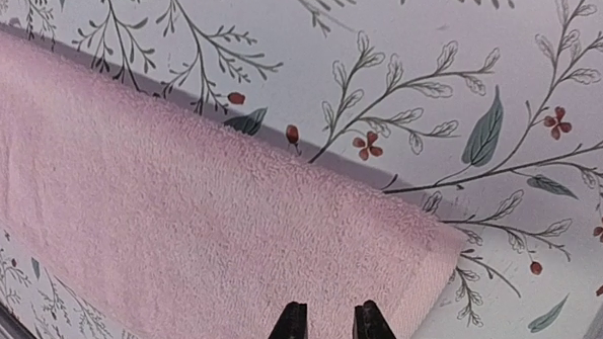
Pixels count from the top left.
Question: Pushing it away from the image centre, which direction does the pink towel seen at x=187, y=227 go: right or left?
Answer: left

Question: Which direction, right or left, would a camera pan that heads toward the floral table cover seen at x=442, y=50?
Answer: right

Question: If the image is split into two equal columns numbered 0 and 1 from the left, which holds the pink towel seen at x=187, y=227, column 0 or column 1?
Answer: column 0

